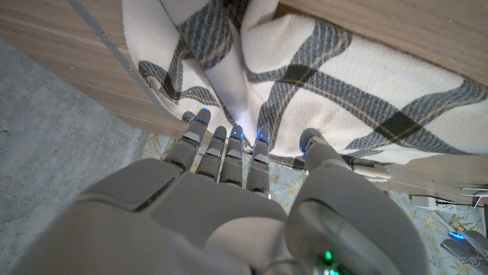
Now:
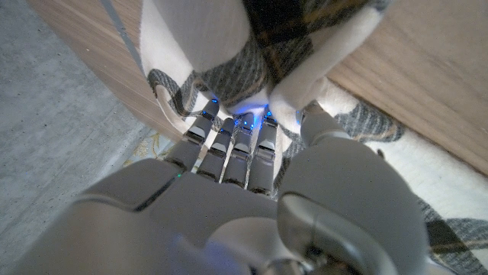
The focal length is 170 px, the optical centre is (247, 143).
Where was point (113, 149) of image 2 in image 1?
[121, 160]
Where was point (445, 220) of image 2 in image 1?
[403, 108]
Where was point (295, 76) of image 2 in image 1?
[247, 19]
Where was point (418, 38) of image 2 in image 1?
out of view
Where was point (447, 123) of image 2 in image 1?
[367, 20]
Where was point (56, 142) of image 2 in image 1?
[69, 165]
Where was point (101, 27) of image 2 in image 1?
[80, 38]
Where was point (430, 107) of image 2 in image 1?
[351, 11]
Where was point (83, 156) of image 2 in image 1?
[96, 172]
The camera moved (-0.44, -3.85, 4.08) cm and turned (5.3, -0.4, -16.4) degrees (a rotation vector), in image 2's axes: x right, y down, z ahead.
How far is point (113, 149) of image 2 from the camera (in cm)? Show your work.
In image 1: (121, 160)
Lens distortion: small
With the camera's turn undone = (121, 160) rotated by (-5.3, 0.4, 16.4) degrees = (120, 139)
Disparity in y = 139 - 149 = -10 px
Pixels from centre = 139 - 143 = -4 px
Depth = (focal length × move down - pixels from centre × move ahead) / disparity = (170 × (-3.85) - (-4) × 4.08) / (-10) = (-654.5 - (-16.32)) / (-10) = -638.18 / (-10) = 63.8 cm
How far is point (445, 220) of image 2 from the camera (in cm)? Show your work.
In image 1: (403, 108)
Lens distortion: small, but non-square pixels can throw off triangulation
Depth by eye ≈ 18.3 cm
